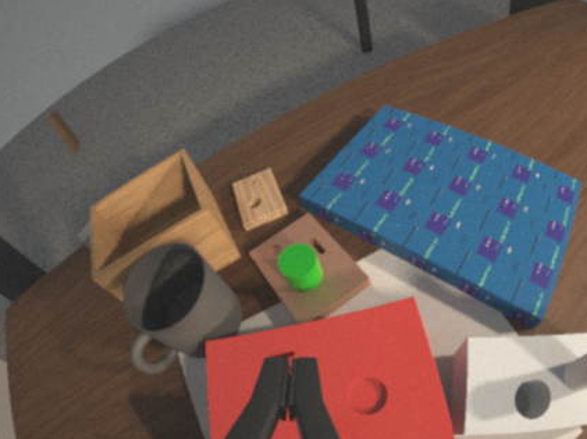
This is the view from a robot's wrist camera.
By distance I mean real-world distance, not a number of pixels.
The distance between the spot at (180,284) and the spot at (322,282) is 13.4 centimeters.
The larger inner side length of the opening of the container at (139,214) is 11.4 centimeters.
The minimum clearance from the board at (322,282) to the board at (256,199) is 2.3 centimeters.
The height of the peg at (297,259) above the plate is 2.8 centimeters.
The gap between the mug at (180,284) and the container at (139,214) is 0.4 centimeters.
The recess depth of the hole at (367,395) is 0.3 centimeters.
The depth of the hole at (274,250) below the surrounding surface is 0.4 centimeters.
